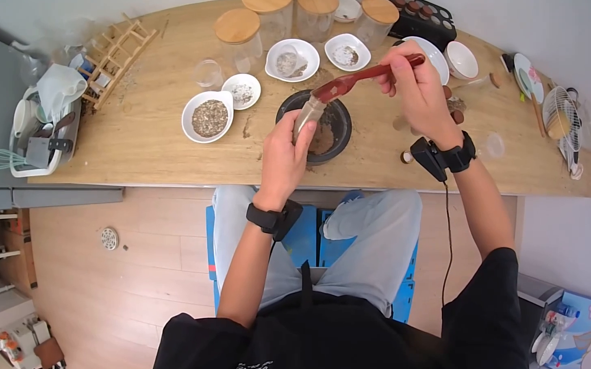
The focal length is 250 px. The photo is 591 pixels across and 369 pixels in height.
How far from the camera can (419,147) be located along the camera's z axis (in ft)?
1.035

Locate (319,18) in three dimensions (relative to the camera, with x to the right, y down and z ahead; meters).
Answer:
(0.055, -0.365, 0.457)

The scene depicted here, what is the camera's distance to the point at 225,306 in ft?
1.111

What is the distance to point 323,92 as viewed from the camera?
33.1cm

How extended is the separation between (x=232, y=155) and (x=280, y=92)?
0.580ft

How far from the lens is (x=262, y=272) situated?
0.370 metres

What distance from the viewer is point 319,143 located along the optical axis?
1.602 feet

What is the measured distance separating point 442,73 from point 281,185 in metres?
0.500

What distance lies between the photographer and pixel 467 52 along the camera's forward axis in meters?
0.502

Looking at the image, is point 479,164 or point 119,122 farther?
point 119,122

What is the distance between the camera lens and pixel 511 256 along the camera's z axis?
26.0 centimetres

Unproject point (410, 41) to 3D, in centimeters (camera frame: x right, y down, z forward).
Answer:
(12.5, -15.6, 21.9)

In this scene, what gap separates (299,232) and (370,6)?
0.909 metres

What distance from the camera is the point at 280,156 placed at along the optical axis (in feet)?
1.137

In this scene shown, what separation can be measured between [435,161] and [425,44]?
384 millimetres

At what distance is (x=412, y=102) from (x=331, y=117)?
0.245 m

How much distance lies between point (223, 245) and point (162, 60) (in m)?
0.506

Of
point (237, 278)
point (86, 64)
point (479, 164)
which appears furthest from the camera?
point (86, 64)

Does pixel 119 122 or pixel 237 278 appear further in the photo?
pixel 119 122

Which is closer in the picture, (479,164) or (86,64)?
(479,164)

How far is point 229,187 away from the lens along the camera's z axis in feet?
2.006

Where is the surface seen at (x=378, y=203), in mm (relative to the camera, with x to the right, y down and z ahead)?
(232, 53, 668)

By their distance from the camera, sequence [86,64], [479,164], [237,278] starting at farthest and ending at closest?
1. [86,64]
2. [237,278]
3. [479,164]
